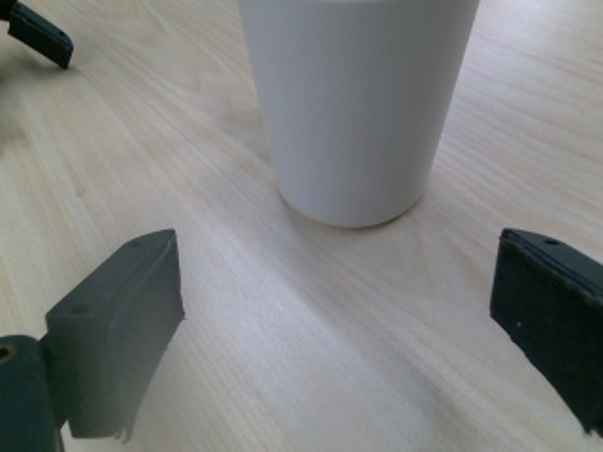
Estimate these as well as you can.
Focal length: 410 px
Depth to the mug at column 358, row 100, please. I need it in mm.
126 millimetres
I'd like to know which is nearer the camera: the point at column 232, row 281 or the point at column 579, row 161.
the point at column 232, row 281
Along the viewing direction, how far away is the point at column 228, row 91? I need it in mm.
250 millimetres
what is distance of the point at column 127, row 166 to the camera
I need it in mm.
216 millimetres
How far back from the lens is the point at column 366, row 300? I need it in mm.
156 millimetres
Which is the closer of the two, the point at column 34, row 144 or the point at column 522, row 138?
the point at column 522, row 138
